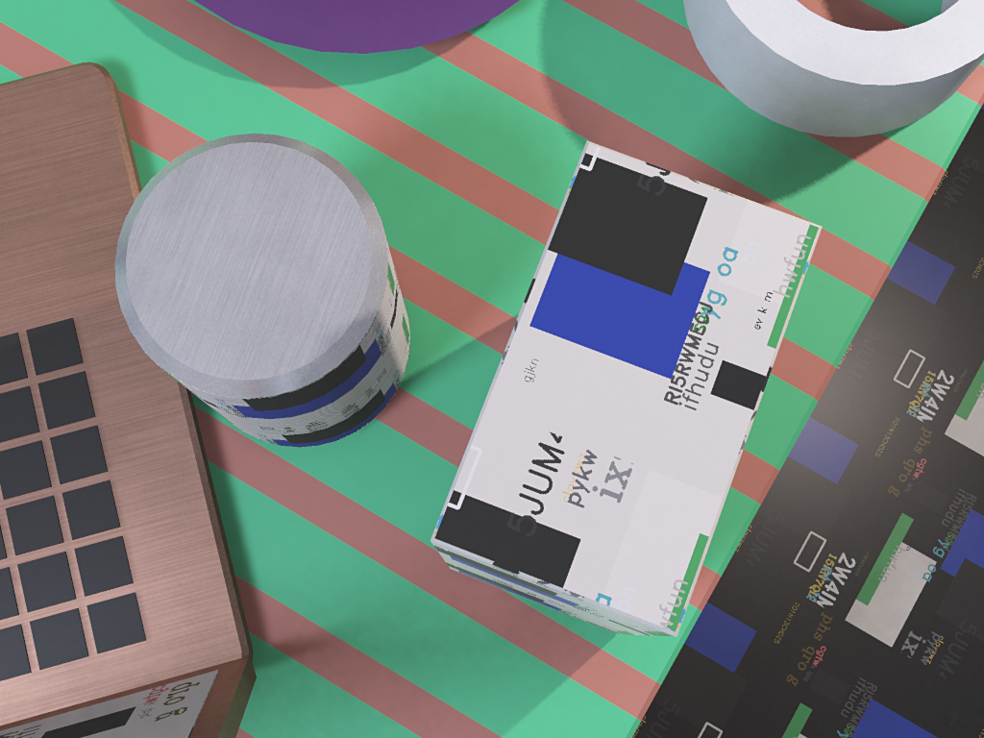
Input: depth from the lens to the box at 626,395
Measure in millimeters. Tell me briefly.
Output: 322 millimeters or so.
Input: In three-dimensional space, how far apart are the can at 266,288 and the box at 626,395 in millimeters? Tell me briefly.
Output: Just about 107 millimeters.
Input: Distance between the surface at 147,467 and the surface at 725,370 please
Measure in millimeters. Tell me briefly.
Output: Roughly 220 millimeters.
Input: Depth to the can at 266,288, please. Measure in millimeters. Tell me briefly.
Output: Close to 370 millimeters.
